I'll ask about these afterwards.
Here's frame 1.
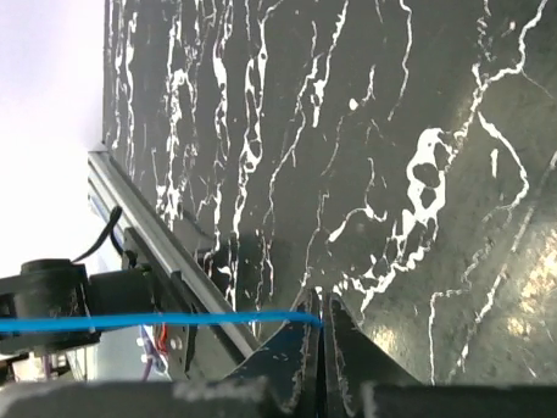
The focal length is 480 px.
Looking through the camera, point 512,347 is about 18.5cm away.
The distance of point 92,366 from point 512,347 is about 86.7cm.
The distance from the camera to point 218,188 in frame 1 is 39.9cm.
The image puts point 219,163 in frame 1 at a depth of 39.3cm.
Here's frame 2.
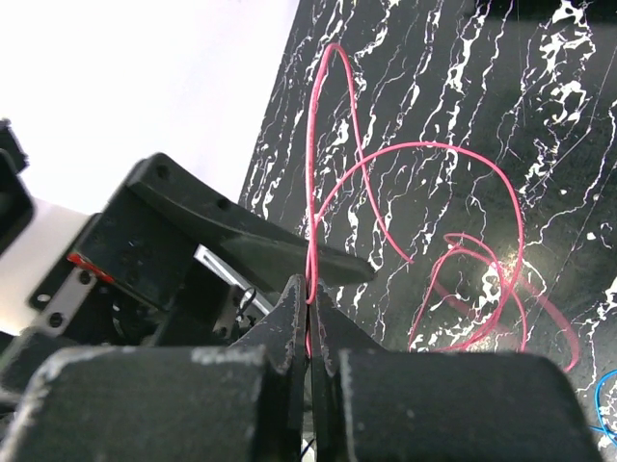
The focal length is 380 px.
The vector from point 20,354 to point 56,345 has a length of 1.1cm.
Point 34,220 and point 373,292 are 41.6cm apart.
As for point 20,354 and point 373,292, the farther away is point 373,292.
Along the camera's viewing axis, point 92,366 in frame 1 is 89.5cm out.
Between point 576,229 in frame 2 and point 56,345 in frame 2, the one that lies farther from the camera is point 576,229 in frame 2.
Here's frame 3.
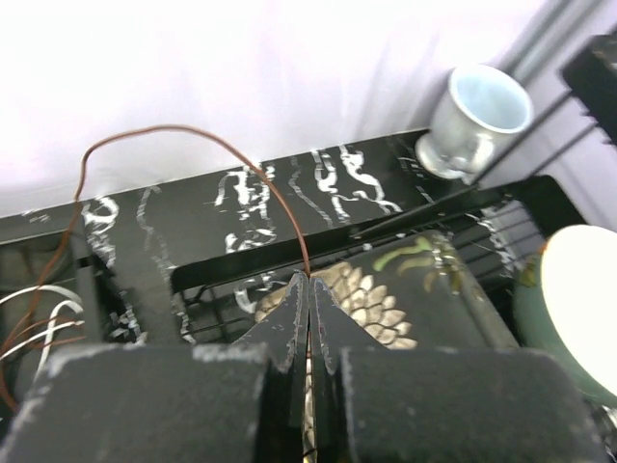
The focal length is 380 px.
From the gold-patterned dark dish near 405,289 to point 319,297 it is 22.4cm.
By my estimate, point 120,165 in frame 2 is 69.8cm from the camera.
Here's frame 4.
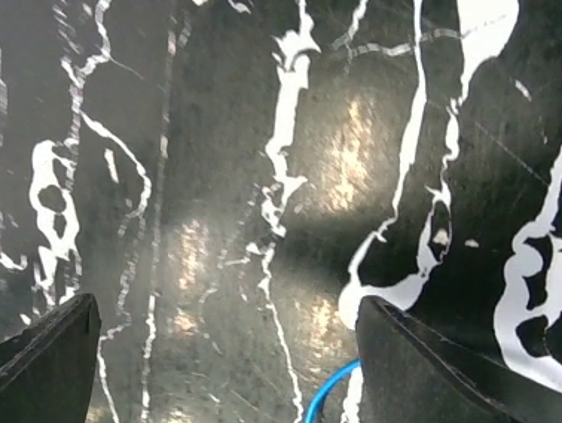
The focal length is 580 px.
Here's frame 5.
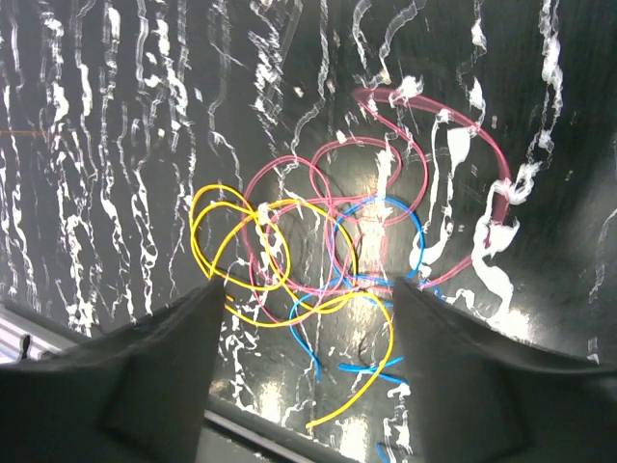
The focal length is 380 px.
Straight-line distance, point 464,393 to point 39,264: 60.7cm.
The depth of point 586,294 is 21.1cm.
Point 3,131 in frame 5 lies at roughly 50.9cm from the camera.
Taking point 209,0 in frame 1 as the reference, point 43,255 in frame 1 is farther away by 41.1cm.
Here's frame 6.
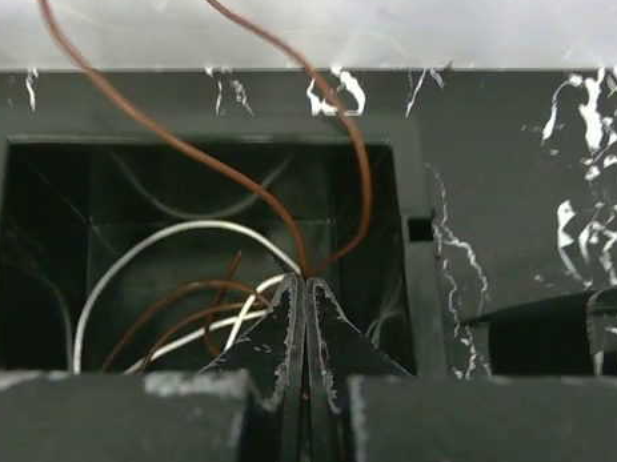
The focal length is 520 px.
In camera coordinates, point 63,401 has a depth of 3.4cm.
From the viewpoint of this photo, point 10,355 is 12.9cm away.
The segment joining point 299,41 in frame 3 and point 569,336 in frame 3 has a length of 29.7cm.
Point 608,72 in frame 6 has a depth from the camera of 26.3cm.
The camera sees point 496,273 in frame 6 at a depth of 22.6cm.
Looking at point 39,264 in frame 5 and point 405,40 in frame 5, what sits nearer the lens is point 405,40 in frame 5.
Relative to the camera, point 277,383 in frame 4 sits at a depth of 17.7cm.
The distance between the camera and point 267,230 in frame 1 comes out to 34.1cm.
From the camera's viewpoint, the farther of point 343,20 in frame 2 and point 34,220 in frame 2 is point 343,20 in frame 2.
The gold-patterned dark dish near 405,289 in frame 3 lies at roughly 32.1cm from the camera.
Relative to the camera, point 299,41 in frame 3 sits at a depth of 27.3cm.
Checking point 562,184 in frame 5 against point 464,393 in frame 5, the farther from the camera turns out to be point 562,184 in frame 5.
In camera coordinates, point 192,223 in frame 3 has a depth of 34.7cm.
